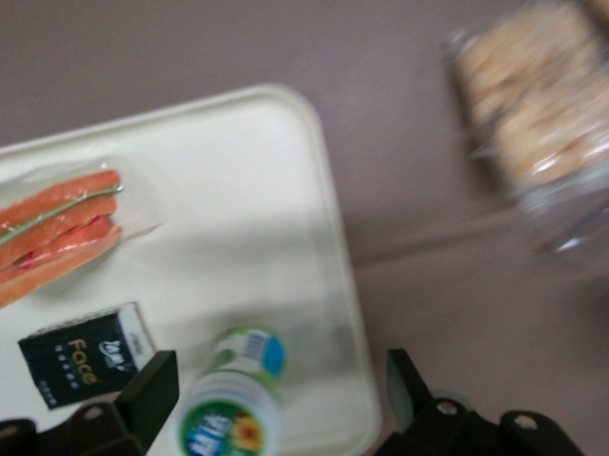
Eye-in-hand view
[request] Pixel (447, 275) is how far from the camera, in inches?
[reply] About 10.0 in.
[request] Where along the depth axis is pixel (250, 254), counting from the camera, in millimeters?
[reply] About 253 mm.
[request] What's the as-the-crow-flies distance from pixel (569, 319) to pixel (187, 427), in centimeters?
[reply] About 25.8 cm.
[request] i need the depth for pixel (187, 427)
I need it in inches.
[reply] About 7.2 in.
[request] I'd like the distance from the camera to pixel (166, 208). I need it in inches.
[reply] About 9.8 in.
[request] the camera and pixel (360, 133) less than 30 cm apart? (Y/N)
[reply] Y.
